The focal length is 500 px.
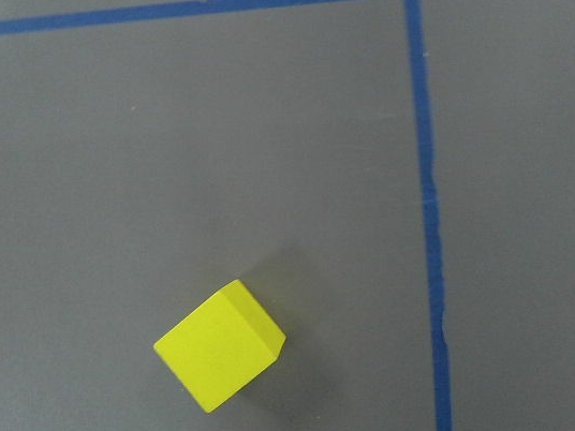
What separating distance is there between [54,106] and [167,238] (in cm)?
11.8

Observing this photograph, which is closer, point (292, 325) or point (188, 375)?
point (188, 375)

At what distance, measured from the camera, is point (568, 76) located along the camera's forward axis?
30.3cm

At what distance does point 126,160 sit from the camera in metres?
0.332

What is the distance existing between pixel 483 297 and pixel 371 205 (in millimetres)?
90

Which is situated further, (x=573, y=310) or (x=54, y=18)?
(x=54, y=18)

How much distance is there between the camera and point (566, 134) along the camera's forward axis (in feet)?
0.994

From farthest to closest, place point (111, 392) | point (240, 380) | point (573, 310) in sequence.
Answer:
point (111, 392)
point (573, 310)
point (240, 380)

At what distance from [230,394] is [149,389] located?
3.38 inches

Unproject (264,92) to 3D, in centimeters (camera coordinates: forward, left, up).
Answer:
(32.2, 1.5, 7.9)

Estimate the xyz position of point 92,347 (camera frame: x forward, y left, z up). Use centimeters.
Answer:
(33.6, 13.0, -8.9)

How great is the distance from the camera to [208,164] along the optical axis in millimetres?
326

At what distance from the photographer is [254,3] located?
322 millimetres

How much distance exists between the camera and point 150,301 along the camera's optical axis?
331mm

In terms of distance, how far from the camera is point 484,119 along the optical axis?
0.308 m

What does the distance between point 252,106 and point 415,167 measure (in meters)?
0.111

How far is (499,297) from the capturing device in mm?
308

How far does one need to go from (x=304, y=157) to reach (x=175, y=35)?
11.7cm

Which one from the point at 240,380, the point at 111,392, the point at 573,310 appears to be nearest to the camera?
the point at 240,380

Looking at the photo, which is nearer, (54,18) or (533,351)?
(533,351)

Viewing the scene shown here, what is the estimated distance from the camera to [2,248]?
1.121ft

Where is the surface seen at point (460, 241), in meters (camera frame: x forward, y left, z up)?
(0.310, -0.108, -0.016)

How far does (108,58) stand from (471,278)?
0.903 feet
